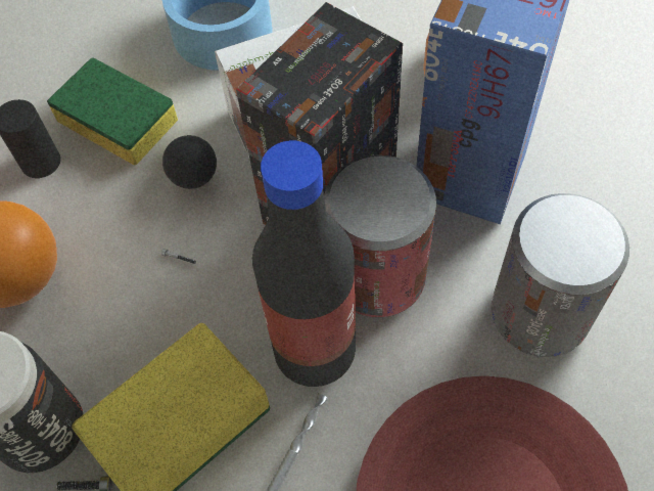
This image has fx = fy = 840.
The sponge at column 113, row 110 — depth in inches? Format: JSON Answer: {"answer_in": 27.4}
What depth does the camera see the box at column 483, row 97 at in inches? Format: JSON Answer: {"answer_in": 21.4}
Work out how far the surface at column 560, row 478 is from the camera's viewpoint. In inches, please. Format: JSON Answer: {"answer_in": 21.9}
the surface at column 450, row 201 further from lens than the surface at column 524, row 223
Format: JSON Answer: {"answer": true}
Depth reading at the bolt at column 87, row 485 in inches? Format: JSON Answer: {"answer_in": 22.2}
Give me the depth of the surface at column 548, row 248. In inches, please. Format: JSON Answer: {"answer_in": 20.6}
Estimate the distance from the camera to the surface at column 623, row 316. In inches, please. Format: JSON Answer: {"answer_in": 24.3}
